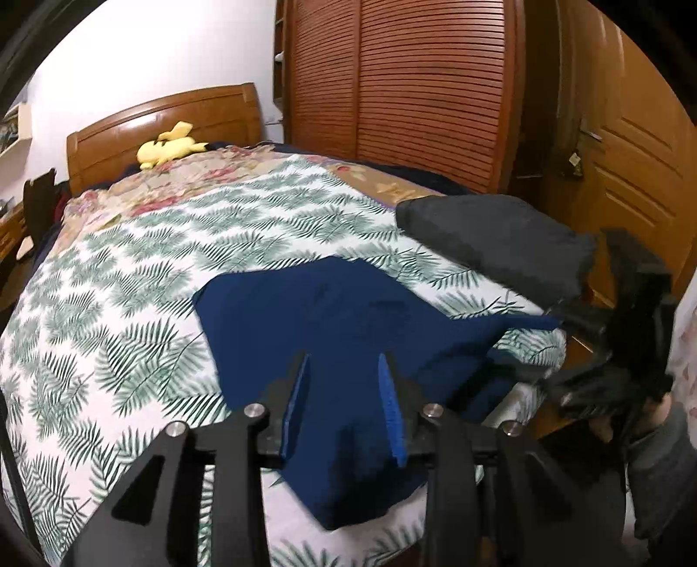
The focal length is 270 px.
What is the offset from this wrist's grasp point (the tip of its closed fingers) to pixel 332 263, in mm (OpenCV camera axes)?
(-20, -78, 289)

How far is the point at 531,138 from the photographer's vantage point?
609mm

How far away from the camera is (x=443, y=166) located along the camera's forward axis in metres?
0.799

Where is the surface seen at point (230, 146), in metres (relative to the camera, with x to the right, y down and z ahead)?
(-0.743, -0.929, 1.428)

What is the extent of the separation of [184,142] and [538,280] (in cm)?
183.4

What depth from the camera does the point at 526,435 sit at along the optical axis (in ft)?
0.198

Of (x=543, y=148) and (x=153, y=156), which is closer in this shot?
(x=543, y=148)

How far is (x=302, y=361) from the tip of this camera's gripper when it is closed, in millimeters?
25

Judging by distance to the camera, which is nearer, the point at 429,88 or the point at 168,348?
the point at 168,348

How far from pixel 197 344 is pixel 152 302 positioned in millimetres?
162

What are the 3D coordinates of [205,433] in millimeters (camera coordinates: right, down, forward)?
(-45, 46, 68)

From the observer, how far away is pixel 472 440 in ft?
0.219

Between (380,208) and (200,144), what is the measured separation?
1365 millimetres

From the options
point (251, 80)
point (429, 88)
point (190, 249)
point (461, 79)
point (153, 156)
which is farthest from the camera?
point (251, 80)

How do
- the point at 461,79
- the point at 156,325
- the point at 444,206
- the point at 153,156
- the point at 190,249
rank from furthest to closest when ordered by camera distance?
the point at 153,156 → the point at 461,79 → the point at 190,249 → the point at 444,206 → the point at 156,325

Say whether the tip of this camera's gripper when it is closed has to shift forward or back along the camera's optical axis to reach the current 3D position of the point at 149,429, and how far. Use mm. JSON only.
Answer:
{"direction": "forward", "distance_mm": 74}

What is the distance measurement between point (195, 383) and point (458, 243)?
17.46 inches

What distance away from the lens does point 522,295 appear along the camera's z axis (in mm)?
354

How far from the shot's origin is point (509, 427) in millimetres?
66

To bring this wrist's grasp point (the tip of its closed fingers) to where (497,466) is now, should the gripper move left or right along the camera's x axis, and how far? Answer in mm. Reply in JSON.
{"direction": "right", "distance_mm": 46}

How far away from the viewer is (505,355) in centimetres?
17.6

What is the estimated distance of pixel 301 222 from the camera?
60.1 cm

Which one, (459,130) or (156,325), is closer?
(156,325)

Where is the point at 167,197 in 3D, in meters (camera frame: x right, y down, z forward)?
(-0.743, -0.386, 0.885)

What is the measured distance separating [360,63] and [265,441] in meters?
1.279

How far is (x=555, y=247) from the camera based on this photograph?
34.8cm

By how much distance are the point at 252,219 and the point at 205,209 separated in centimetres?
20.8
